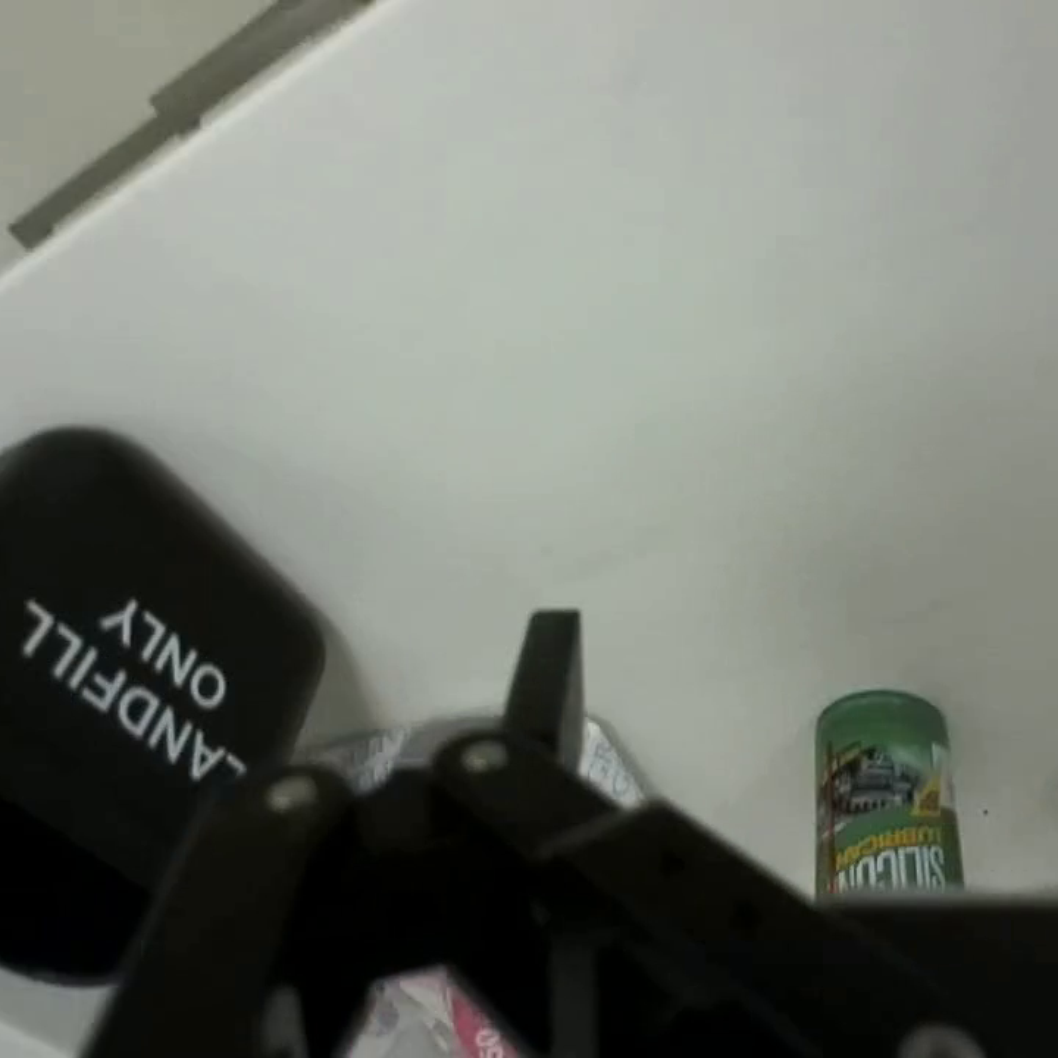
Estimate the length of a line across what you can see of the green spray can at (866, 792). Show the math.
Real size: about 6.2 cm
Edge pixels: (817, 795), (950, 788)
Size in the image = sqrt((950 - 817)^2 + (795 - 788)^2) = 133 px
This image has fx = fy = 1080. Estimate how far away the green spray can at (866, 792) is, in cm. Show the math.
Distance = focal length * real size / size in the image = 1080 * 6.2 / 133 = 50.3 cm
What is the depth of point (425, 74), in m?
0.345
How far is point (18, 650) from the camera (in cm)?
37.6
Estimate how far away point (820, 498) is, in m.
0.449
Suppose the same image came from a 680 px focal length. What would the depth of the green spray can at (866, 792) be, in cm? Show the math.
Distance = focal length * real size / size in the image = 680 * 6.2 / 133 = 31.7 cm
